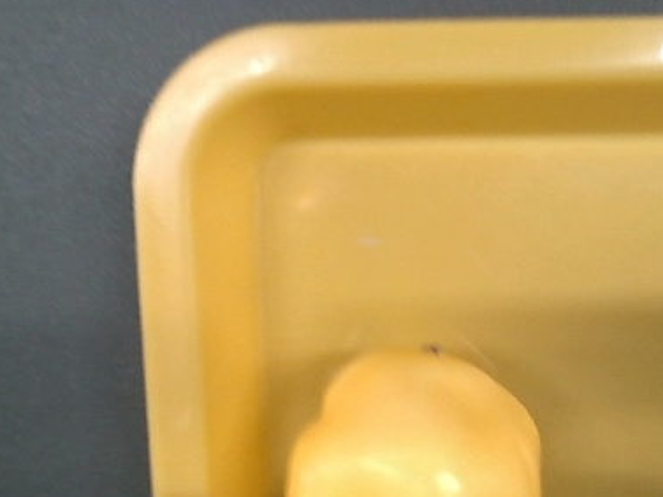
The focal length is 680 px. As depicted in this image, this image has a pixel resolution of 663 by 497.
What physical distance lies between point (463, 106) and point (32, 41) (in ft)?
0.39

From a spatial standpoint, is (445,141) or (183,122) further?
(445,141)

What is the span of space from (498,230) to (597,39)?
0.177 feet

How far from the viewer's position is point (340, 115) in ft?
0.60

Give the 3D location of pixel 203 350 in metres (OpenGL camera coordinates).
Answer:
(-0.032, -0.026, -0.172)

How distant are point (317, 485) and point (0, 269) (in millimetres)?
114

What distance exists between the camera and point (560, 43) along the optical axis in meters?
0.17

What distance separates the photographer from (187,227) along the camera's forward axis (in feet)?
0.55

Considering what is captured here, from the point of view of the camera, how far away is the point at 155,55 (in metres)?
0.19

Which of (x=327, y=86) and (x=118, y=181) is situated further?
(x=118, y=181)

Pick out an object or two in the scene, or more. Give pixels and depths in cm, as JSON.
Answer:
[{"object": "yellow-tan potato", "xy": [401, 490], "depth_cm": 14.7}]

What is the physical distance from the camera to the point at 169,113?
16.7 centimetres

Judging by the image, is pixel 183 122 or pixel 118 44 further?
pixel 118 44

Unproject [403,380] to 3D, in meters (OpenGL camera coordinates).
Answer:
(0.017, -0.032, -0.161)

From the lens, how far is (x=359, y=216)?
0.19 m

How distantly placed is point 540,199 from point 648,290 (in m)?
0.04

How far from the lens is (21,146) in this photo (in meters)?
0.20

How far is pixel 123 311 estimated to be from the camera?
198mm
